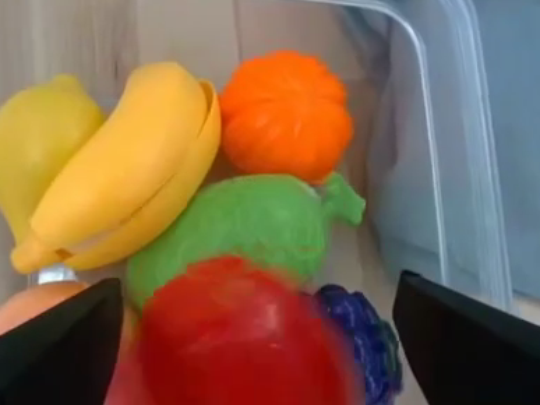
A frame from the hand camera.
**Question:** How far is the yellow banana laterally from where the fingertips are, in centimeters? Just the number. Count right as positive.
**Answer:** -3.3

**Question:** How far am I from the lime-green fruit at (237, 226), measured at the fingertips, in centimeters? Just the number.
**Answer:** 3.1

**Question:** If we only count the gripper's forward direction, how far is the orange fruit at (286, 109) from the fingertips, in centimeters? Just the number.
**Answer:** 6.4

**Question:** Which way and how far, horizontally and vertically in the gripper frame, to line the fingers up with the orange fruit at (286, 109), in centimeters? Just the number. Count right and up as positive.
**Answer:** [1.5, 3.7]

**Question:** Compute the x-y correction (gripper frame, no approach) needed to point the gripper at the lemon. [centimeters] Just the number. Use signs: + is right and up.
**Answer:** [-6.8, 3.1]

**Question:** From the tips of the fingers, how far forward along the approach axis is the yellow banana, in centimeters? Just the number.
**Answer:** 2.2

